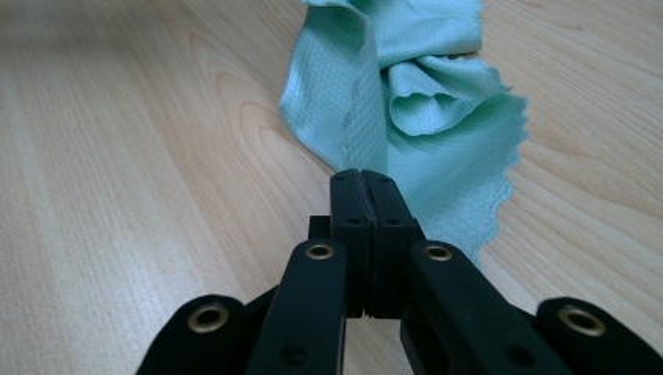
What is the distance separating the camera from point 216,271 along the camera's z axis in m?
0.136

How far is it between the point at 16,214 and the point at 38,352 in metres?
0.065

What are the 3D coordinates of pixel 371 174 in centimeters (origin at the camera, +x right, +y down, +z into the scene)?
(1.4, -0.4, 11.7)

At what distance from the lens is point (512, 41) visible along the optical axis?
222 millimetres

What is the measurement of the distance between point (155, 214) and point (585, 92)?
0.241 metres

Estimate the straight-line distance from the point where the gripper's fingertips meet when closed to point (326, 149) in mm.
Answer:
60

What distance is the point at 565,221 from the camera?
0.151m

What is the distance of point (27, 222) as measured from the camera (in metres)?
0.146

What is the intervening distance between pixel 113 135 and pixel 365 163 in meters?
0.130

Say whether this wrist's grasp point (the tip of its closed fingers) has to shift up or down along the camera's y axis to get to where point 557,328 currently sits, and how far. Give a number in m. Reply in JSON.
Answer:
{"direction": "down", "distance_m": 0.017}

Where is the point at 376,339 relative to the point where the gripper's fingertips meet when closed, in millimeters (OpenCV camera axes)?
(8, 49, 11)

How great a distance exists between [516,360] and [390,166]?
0.122 metres

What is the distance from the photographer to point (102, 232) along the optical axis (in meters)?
0.144

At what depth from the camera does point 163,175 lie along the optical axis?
160mm

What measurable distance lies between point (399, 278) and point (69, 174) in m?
0.164

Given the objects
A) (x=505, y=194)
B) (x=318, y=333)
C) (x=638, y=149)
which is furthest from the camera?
(x=638, y=149)

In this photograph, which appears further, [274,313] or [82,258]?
[82,258]

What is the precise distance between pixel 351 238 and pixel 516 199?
11.1 cm

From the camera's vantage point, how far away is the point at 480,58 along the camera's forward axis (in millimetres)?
212

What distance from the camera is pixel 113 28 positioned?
0.222 meters

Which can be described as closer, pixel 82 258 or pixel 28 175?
pixel 82 258

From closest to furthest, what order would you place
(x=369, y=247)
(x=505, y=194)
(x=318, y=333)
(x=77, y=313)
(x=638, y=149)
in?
(x=318, y=333)
(x=369, y=247)
(x=77, y=313)
(x=505, y=194)
(x=638, y=149)

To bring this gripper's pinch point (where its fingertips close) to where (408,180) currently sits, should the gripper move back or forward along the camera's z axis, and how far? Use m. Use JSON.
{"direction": "forward", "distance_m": 0.048}

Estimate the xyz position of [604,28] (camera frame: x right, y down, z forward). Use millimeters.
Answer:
(188, -109, 233)

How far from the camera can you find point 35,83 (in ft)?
0.632

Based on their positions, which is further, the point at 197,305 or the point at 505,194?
the point at 505,194

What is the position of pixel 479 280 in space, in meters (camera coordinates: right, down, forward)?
(0.028, 0.018, 0.064)
